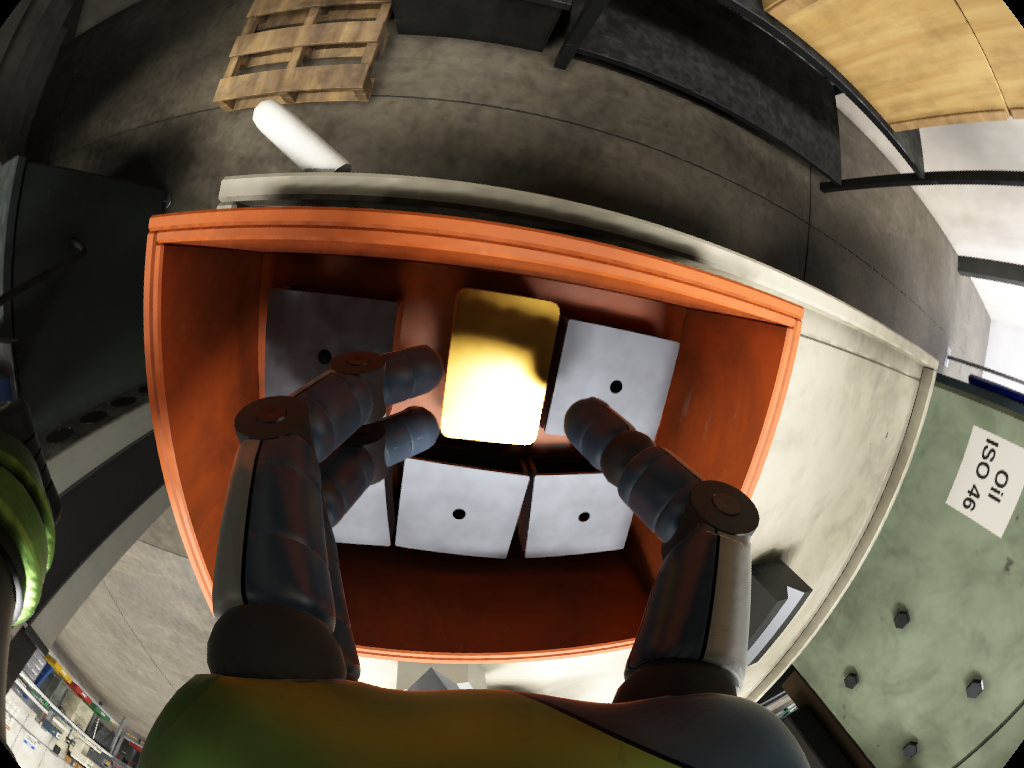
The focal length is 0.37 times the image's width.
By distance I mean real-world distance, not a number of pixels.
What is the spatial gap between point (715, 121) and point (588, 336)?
66.99 inches

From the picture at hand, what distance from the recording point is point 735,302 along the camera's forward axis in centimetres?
10.5

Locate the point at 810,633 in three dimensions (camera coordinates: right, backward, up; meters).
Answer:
(0.435, -0.337, -0.364)

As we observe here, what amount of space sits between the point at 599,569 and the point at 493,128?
4.321 feet

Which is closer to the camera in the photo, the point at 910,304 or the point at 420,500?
the point at 420,500

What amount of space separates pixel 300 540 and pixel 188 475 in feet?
0.330

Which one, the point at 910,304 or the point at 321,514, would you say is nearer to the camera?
the point at 321,514

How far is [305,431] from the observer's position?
6.9 centimetres

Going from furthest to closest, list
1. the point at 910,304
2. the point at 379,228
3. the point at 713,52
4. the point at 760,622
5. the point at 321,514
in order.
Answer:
the point at 910,304 > the point at 713,52 > the point at 760,622 > the point at 379,228 > the point at 321,514

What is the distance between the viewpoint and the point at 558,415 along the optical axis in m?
0.160

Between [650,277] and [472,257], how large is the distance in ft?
0.169

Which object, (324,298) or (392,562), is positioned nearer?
(324,298)

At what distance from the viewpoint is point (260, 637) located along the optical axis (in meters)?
0.029

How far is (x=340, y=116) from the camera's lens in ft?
3.188

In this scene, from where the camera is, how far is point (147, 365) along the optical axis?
3.15 inches

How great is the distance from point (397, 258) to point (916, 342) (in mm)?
3742

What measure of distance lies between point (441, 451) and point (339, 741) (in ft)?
0.519

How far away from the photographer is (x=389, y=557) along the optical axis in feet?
0.595

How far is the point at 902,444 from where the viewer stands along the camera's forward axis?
276 millimetres

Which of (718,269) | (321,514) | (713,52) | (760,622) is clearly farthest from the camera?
(713,52)

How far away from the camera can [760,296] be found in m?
0.106

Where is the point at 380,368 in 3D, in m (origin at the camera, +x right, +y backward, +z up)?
(-0.035, -0.097, 0.004)

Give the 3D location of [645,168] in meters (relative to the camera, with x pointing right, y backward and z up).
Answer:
(0.498, -1.183, 0.804)
